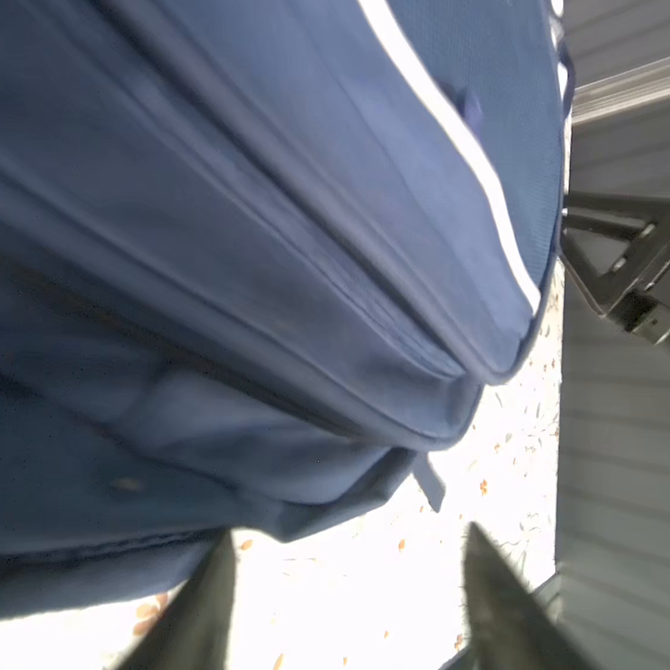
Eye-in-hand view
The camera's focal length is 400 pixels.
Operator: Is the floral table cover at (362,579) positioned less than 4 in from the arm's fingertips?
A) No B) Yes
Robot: A) No
